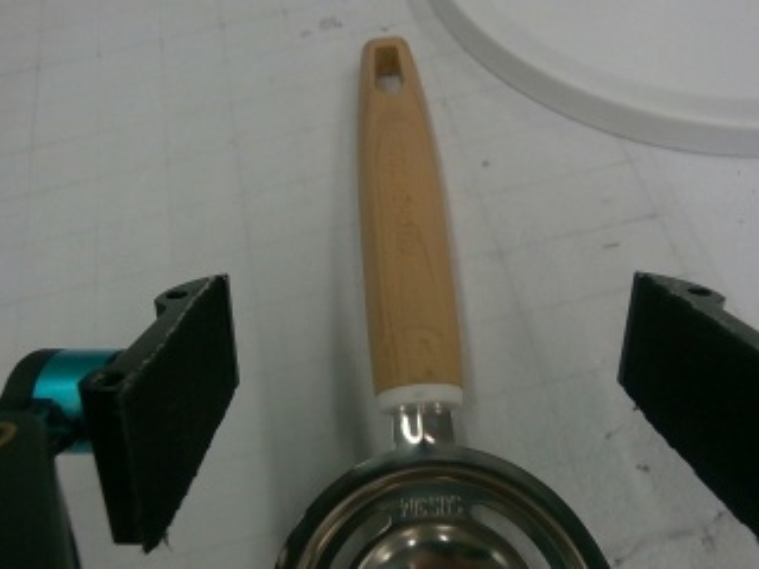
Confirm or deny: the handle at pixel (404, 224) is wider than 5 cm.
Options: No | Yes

No

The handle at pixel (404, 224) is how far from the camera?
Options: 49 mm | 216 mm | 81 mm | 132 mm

132 mm

